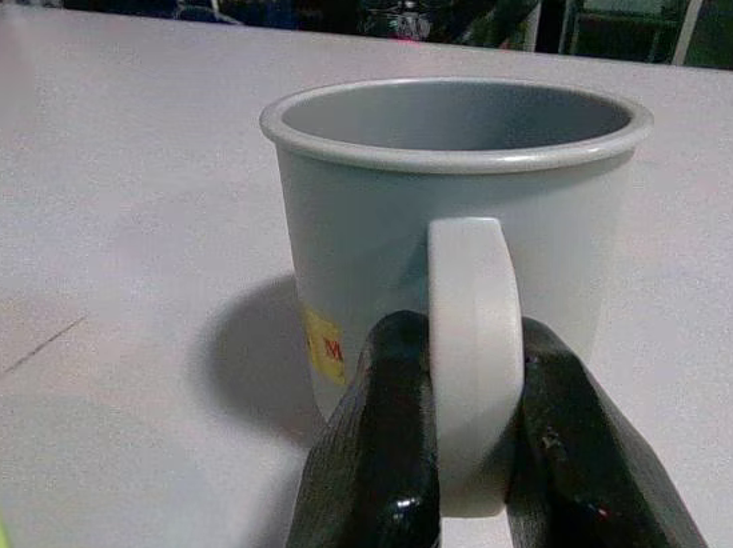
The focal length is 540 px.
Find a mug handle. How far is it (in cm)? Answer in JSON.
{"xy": [474, 304], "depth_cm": 7.4}
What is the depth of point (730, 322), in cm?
18.3
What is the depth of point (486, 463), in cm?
7.2
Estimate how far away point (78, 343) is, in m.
0.170
